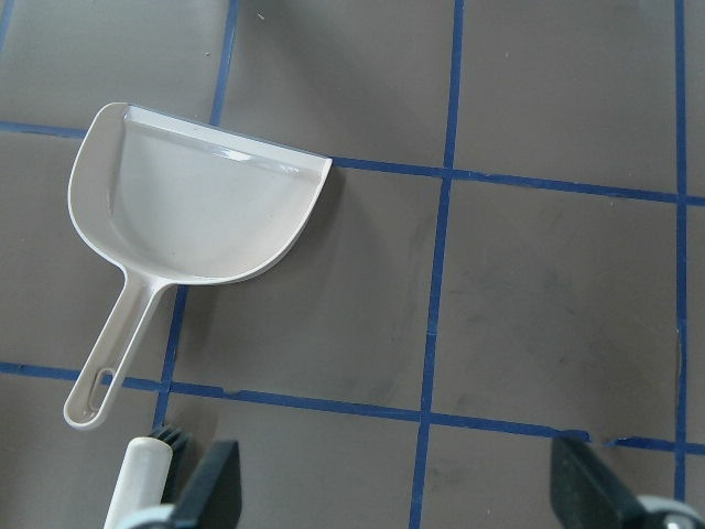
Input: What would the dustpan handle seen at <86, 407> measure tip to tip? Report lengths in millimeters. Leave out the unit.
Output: 133
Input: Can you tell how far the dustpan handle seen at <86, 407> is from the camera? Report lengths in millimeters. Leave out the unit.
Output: 407
